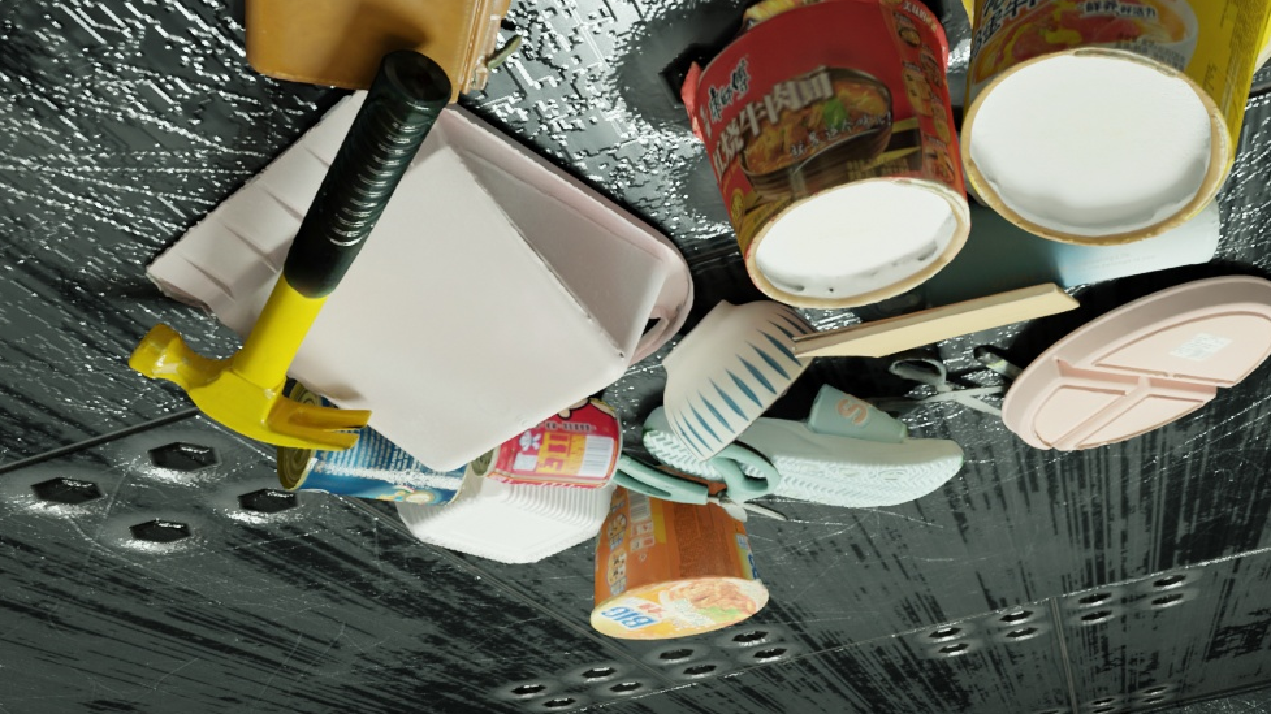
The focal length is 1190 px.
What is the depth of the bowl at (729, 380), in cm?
77.7
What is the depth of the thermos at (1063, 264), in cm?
72.1
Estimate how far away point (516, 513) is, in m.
0.917
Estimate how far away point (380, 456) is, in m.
0.771
